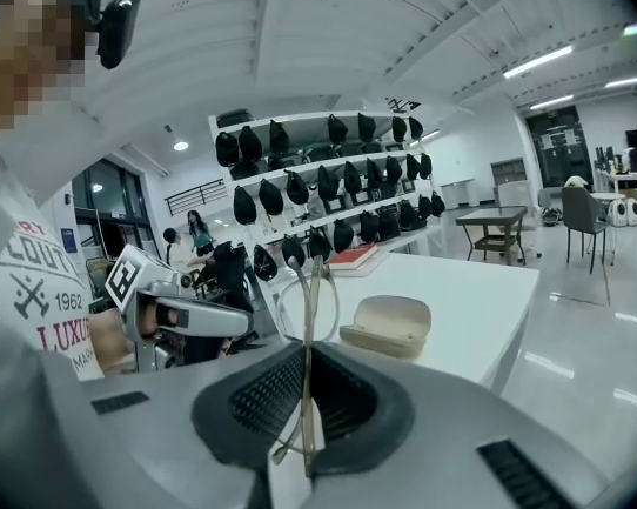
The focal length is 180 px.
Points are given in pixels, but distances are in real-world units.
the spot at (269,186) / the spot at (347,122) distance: 0.97 m
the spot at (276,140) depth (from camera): 1.06 m
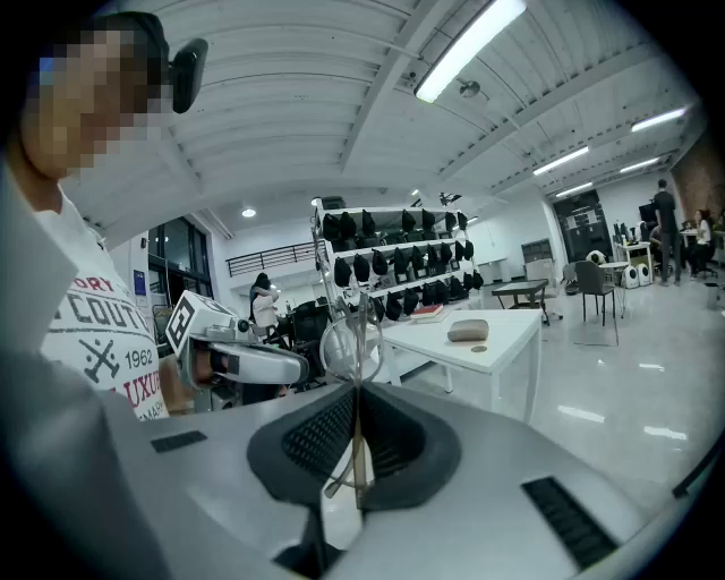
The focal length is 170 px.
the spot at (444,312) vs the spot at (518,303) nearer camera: the spot at (444,312)
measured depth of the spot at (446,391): 1.32 m
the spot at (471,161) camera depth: 2.10 m
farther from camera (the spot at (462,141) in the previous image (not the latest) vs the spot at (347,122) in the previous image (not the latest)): the spot at (462,141) in the previous image (not the latest)
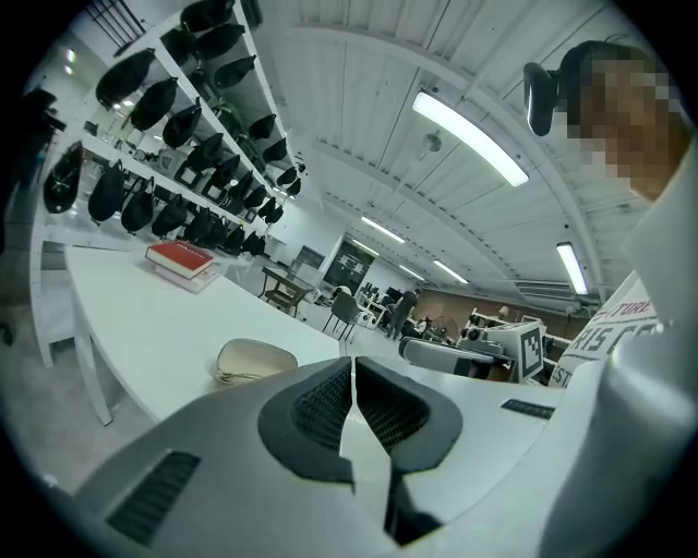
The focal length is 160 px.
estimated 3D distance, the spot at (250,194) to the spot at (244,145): 0.42 m
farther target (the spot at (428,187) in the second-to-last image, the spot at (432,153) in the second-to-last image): the spot at (428,187) in the second-to-last image
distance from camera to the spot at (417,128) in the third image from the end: 1.47 m
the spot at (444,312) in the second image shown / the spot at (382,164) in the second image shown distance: 2.45 m
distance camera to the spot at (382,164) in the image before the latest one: 2.27 m
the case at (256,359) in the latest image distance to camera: 0.30 m
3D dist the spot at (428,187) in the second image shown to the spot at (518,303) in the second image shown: 2.37 m
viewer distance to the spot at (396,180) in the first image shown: 1.48 m
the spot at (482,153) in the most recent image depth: 0.97 m
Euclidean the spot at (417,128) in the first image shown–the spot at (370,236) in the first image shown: 1.31 m
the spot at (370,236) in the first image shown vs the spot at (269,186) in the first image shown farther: the spot at (370,236) in the first image shown
